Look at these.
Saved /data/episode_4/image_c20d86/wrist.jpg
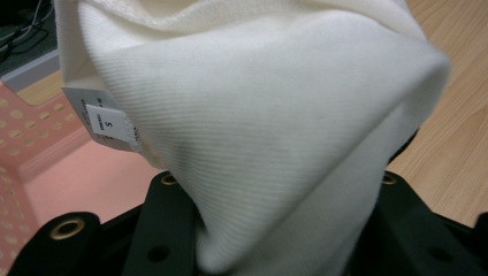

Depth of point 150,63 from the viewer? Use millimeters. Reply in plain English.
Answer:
I'd estimate 61 millimetres.
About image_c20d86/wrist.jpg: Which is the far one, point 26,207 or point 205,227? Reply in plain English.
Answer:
My answer is point 26,207.
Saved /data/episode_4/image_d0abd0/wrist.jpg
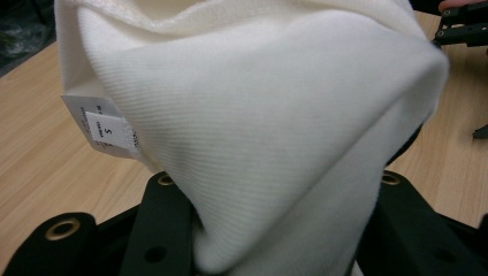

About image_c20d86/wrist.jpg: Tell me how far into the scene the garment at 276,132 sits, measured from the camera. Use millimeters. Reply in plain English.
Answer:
The garment at 276,132 sits about 52 millimetres away.
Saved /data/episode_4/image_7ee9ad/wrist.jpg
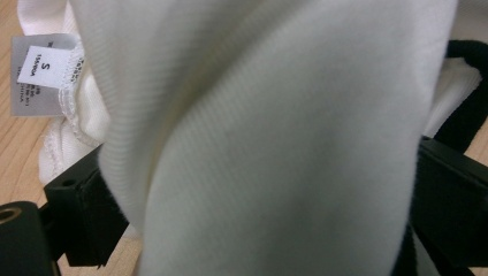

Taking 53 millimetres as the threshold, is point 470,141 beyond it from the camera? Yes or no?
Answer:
yes
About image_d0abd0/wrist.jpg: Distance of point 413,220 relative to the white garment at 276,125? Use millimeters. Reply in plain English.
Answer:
That's roughly 43 millimetres.
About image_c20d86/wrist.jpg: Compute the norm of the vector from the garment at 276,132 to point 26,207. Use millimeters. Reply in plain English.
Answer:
About 285 millimetres.
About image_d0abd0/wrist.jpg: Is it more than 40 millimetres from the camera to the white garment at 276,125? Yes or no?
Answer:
yes
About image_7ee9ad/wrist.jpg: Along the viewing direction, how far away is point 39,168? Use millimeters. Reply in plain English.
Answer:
The camera is 109 millimetres from point 39,168.
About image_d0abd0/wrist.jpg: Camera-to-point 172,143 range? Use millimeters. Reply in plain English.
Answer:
Maybe 61 millimetres.
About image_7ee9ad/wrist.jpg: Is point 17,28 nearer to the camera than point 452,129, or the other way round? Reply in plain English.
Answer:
That's point 452,129.
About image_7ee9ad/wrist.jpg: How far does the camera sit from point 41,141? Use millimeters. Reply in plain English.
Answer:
It's 114 millimetres away.
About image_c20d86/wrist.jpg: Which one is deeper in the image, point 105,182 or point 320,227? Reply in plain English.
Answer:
I'd go with point 105,182.
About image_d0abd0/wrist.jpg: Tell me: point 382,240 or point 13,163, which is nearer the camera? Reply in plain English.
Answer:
It looks like point 382,240 is nearer.
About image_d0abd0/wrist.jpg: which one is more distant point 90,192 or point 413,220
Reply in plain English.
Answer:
point 90,192
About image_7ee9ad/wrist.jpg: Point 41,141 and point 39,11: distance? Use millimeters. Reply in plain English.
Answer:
About 63 millimetres.
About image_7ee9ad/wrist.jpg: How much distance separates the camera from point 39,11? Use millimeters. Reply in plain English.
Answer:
I'd say 121 millimetres.
